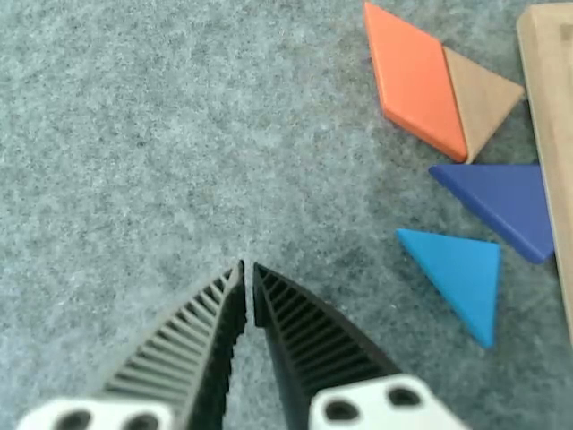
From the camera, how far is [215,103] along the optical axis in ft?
0.551

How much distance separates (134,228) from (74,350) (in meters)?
0.050

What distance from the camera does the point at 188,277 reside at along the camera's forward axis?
0.500ft

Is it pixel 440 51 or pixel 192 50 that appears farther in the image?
pixel 192 50

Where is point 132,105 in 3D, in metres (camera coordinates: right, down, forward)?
(-0.066, -0.048, 0.174)

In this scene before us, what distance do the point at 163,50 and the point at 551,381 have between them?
0.192 m

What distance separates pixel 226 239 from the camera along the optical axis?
0.503 feet

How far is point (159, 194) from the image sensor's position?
162mm

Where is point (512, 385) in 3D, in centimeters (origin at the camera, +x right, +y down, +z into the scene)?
(7.2, 5.3, 12.8)

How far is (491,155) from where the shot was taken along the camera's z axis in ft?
0.476

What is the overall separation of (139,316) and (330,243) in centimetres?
7.7

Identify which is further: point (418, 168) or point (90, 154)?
point (90, 154)

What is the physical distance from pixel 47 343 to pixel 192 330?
0.093 m

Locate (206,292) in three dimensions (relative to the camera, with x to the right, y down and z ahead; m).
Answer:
(-0.022, 0.021, 0.115)

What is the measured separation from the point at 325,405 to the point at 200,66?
147mm

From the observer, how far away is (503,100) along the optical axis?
14.2cm

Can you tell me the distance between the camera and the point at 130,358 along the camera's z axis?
8.7 cm

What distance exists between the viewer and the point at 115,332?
152 millimetres

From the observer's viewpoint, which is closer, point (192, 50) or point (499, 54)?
point (499, 54)

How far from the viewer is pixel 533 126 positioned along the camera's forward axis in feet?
0.476

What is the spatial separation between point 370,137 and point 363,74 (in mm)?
27
